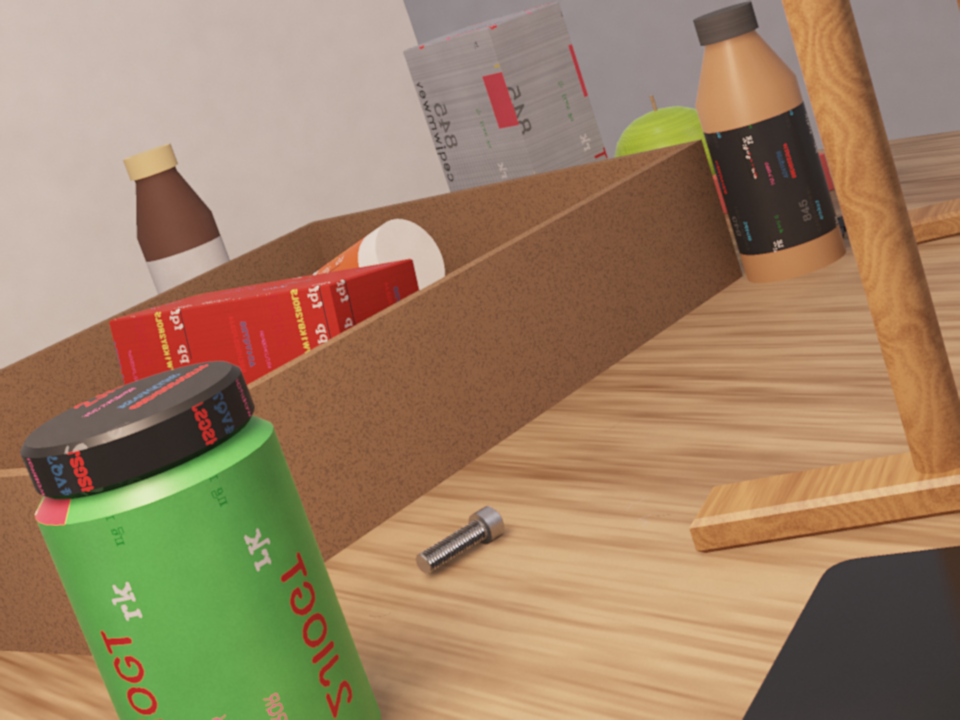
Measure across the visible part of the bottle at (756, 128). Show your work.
Actual size ≈ 13.6 cm
Edges: (721, 9), (800, 275)
Apparent size = √((800 − 721)² + (275 − 9)²) = 277 px
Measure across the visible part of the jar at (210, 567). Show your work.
Actual size ≈ 6.7 cm
Edges: (77, 618), (311, 530)
Apparent size = √((311 − 77)² + (618 − 530)²) = 250 px
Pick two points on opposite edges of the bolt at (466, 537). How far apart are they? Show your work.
Actual size ≈ 3.6 cm
Edges: (419, 567), (500, 516)
Apparent size = √((500 − 419)² + (567 − 516)²) = 96 px
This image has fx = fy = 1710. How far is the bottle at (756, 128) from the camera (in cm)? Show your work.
Depth = focal length × actual size ÷ apparent size = 1710 × 13.6 ÷ 277 = 84.0 cm
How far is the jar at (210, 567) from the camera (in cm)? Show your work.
Depth = focal length × actual size ÷ apparent size = 1710 × 6.7 ÷ 250 = 45.8 cm
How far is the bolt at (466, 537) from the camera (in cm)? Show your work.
Depth = focal length × actual size ÷ apparent size = 1710 × 3.6 ÷ 96 = 64.1 cm
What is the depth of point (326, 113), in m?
1.444
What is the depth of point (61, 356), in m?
0.923
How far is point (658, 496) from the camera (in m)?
0.609
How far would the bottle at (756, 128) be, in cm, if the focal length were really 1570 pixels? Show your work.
Depth = focal length × actual size ÷ apparent size = 1570 × 13.6 ÷ 277 = 77.1 cm
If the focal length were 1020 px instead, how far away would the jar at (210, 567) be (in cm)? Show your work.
Depth = focal length × actual size ÷ apparent size = 1020 × 6.7 ÷ 250 = 27.3 cm
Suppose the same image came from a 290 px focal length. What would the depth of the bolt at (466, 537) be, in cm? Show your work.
Depth = focal length × actual size ÷ apparent size = 290 × 3.6 ÷ 96 = 10.9 cm
